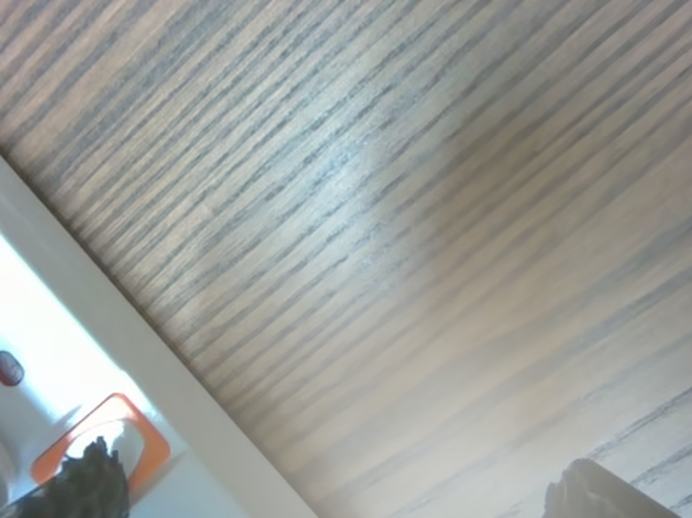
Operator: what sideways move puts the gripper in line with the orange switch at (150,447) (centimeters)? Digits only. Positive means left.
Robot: +3.8
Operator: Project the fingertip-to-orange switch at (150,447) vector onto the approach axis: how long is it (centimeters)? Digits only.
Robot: 1.0
